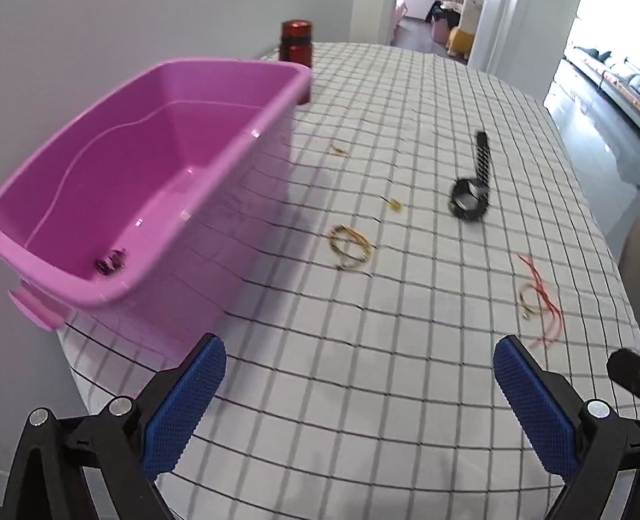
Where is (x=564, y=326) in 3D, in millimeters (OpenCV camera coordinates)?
(320, 94, 353)

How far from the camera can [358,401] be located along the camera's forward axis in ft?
1.013

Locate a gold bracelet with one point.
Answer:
[350,241]

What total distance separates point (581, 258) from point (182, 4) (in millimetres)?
861

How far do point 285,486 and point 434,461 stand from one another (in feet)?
0.467

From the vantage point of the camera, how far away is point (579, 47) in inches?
157.00

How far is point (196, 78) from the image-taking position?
0.403 metres

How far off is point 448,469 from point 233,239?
1.000 ft

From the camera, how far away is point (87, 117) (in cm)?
30.2

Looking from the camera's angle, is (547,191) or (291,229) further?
(547,191)

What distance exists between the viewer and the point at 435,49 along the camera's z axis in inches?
132.42

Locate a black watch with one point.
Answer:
[471, 195]

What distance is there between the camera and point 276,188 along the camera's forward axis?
40.7 centimetres

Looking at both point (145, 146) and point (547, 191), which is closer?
point (145, 146)

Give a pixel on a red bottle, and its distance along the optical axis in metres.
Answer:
(296, 41), 0.556 metres

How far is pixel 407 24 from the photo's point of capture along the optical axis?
4.188 m

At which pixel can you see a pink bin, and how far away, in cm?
(153,184), 45.7 cm

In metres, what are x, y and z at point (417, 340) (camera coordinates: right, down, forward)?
(0.106, 0.089, 0.350)

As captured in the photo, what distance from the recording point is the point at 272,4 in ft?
2.623

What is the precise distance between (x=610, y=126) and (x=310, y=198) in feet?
15.444

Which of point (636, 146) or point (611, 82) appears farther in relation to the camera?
point (611, 82)
